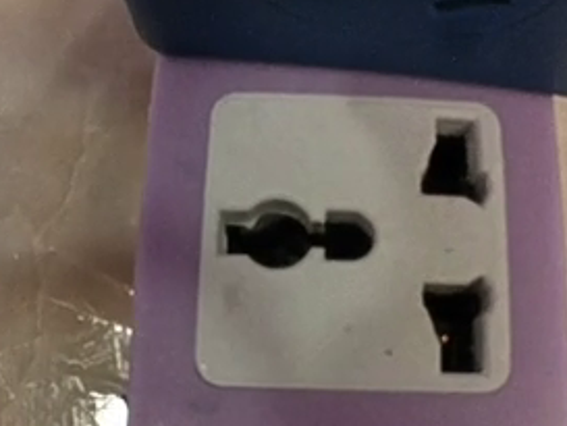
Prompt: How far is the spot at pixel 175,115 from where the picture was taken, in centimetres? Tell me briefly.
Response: Around 8.3 cm.

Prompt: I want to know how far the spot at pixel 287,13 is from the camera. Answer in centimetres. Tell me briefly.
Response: About 7.5 cm.

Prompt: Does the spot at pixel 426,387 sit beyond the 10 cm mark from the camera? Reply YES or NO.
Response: NO

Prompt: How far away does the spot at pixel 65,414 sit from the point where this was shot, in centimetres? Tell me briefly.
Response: Around 10.3 cm.

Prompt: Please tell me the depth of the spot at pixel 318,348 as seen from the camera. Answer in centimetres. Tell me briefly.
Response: Estimated at 7.5 cm.

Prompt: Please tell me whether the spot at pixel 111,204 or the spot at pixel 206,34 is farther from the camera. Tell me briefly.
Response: That would be the spot at pixel 111,204.

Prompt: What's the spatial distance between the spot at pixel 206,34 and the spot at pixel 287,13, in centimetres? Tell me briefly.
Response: It's about 1.0 cm.

